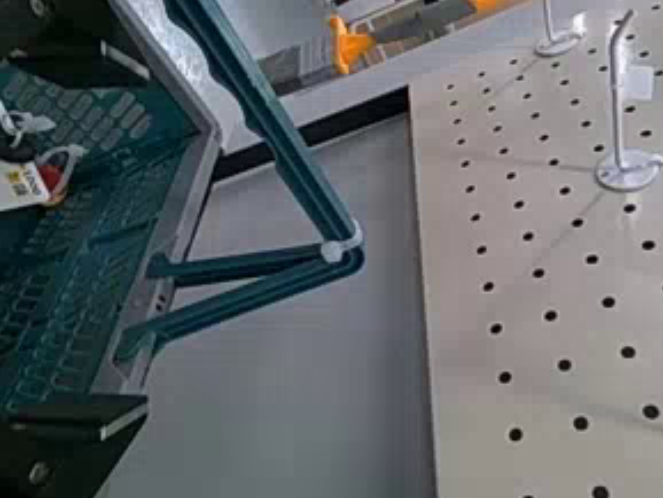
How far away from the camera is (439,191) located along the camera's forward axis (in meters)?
0.351

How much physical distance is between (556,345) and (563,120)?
0.180 meters

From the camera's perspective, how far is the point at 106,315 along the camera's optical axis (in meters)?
0.259

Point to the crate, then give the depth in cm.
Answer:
[63,239], 33.7 cm

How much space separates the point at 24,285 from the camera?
1.046 feet

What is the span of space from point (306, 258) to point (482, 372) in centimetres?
10.9

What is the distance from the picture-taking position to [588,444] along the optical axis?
0.202 m

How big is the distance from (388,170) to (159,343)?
27.4 centimetres

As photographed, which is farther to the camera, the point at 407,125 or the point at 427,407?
the point at 407,125

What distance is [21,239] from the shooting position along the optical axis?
35.8 cm

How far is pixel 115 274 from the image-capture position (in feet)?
0.918

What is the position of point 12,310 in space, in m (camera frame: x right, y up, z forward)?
(-0.185, -0.036, 0.307)

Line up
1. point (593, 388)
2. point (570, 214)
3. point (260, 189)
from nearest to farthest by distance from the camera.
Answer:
point (593, 388), point (570, 214), point (260, 189)

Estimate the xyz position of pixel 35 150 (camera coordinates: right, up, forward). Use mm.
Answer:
(-188, 63, 333)

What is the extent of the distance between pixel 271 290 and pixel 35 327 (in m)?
0.151

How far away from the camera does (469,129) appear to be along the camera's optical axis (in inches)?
15.04

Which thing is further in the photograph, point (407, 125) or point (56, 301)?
point (407, 125)

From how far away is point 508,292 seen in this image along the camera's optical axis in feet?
0.884
